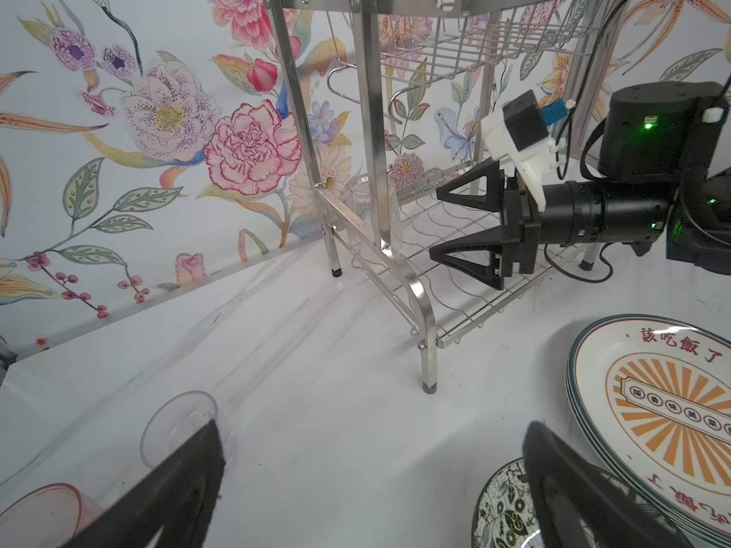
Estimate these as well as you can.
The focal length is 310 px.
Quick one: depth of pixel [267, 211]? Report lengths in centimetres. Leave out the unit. 55.9
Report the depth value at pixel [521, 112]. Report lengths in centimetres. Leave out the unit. 23.8
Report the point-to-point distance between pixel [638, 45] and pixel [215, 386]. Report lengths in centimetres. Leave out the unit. 96.3
